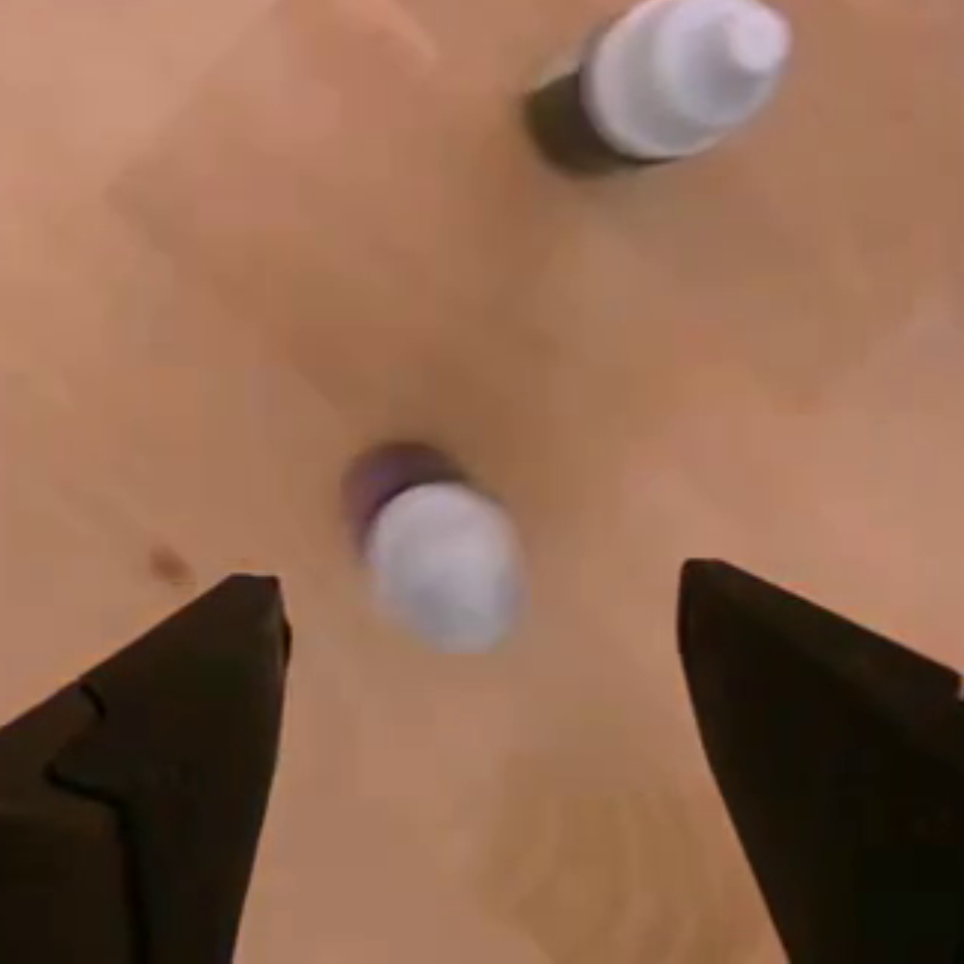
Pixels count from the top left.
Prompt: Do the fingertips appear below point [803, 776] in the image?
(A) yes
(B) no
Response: (B)

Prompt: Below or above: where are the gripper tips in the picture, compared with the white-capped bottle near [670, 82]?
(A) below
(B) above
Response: (A)

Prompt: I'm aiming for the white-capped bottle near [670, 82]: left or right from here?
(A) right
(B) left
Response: (A)

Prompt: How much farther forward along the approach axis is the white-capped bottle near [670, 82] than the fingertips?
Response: 0.011 m

